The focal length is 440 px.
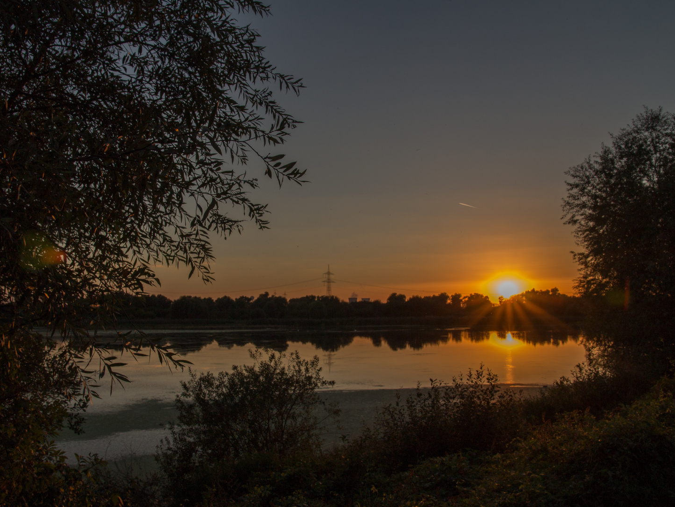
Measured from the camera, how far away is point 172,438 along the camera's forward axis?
9.72 m

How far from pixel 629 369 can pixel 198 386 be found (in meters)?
10.8

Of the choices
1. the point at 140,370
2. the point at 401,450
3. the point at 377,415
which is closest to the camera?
the point at 401,450

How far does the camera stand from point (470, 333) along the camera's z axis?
53617 millimetres

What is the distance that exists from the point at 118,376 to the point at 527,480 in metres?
4.37

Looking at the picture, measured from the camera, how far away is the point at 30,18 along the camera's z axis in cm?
304

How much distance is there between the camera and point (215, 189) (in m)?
3.75

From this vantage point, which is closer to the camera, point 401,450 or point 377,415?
point 401,450

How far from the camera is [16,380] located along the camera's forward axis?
334 centimetres

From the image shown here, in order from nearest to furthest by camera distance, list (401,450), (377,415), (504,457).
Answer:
(504,457)
(401,450)
(377,415)

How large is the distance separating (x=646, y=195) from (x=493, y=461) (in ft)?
36.4

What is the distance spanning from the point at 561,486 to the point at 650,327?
10659 millimetres

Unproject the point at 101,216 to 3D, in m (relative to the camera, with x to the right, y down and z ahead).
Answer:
(-1.54, -0.24, 2.90)

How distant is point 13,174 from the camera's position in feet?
6.78

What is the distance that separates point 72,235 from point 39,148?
56 centimetres

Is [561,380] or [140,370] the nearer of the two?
[561,380]

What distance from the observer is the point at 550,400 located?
426 inches

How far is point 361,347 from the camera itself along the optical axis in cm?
3449

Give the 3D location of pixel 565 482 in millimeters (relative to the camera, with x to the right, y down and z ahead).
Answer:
(2425, 2442, 4706)

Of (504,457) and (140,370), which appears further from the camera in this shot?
(140,370)

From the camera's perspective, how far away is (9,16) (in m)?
2.82

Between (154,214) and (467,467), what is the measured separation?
17.1 ft

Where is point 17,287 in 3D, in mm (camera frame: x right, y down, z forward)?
(-1794, 190, 2497)
